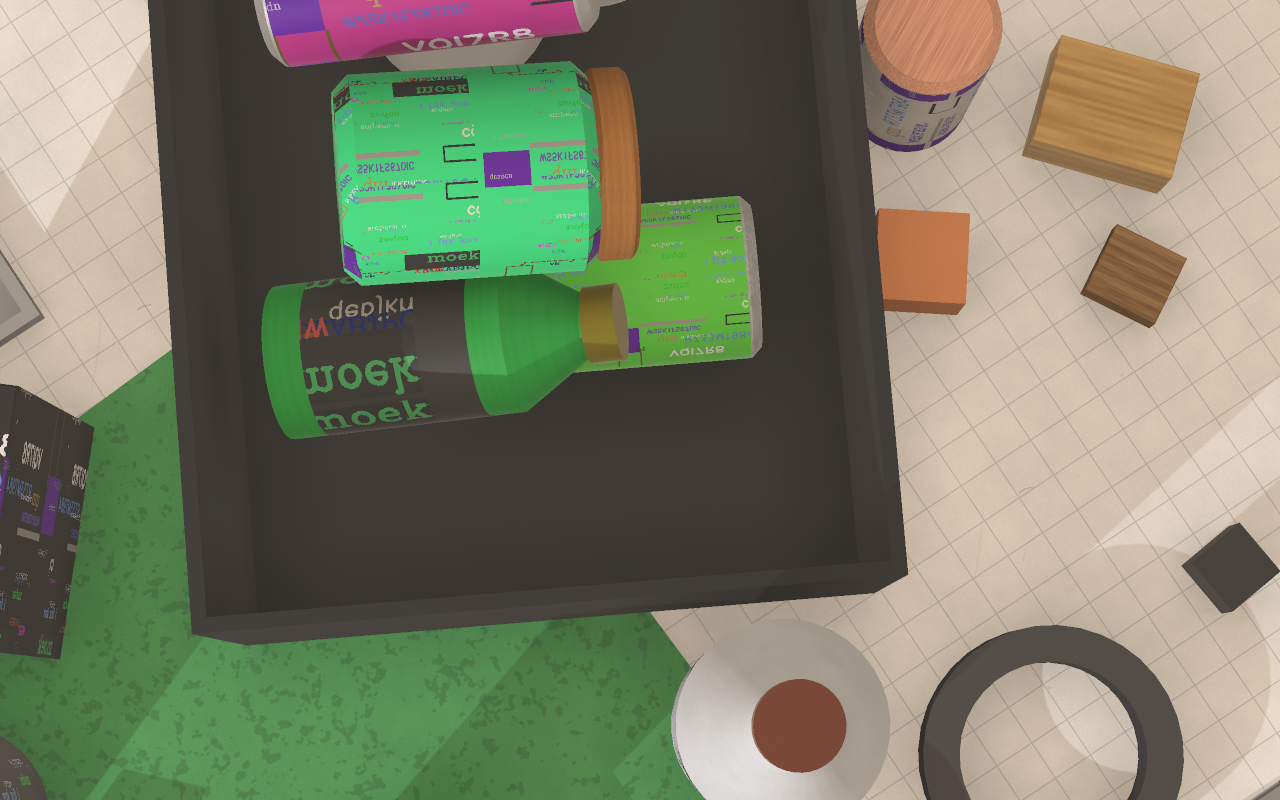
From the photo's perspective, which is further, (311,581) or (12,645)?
(311,581)

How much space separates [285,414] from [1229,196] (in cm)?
41.0

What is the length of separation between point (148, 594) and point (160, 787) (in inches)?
3.13

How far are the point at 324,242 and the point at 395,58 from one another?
83mm

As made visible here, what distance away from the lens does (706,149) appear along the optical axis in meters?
1.371

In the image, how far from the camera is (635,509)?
135.6 cm

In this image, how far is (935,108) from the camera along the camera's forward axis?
4.184ft

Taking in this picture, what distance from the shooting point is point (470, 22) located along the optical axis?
120.4 cm

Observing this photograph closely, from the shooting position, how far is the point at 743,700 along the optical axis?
3.676 feet

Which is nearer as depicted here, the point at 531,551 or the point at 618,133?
the point at 618,133

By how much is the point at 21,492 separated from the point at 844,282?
0.332 metres

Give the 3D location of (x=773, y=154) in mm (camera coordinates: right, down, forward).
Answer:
(56, -103, 1371)

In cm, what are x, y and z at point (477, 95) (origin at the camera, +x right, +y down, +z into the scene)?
(-6.0, -11.2, 120.4)

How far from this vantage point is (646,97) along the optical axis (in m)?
1.373

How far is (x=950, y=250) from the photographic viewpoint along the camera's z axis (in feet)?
4.377

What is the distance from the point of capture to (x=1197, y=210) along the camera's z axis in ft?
4.506
